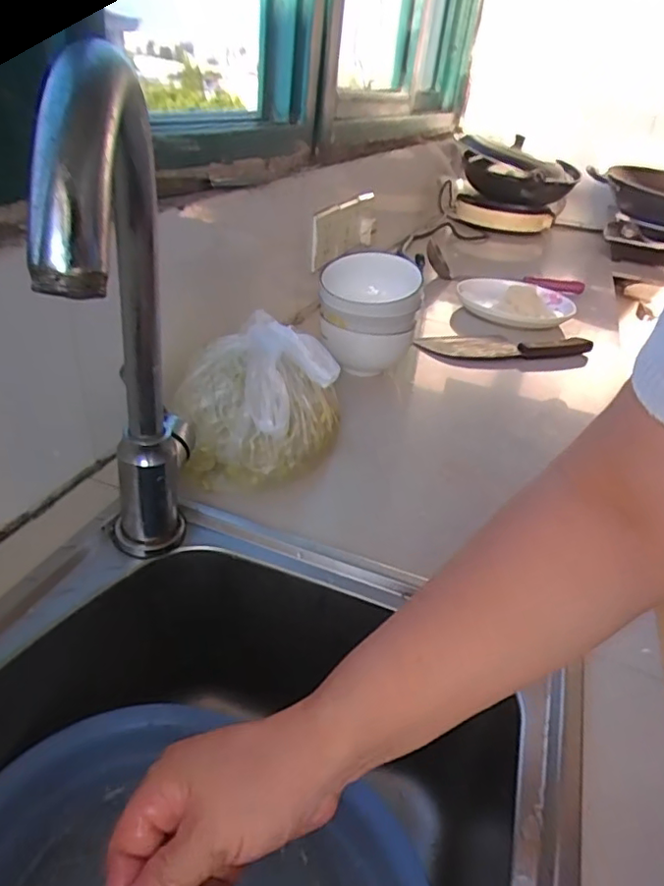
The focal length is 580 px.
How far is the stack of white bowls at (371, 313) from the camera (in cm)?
73.1
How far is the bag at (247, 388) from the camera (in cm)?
53.3
